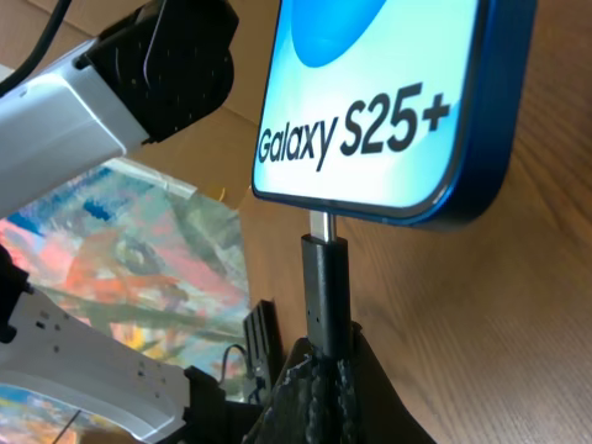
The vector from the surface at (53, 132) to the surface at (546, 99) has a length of 405 mm.
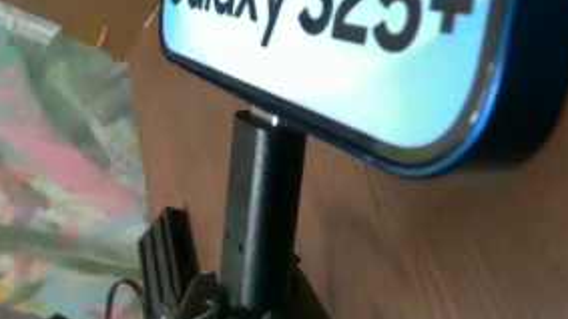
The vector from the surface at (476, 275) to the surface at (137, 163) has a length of 816 mm.
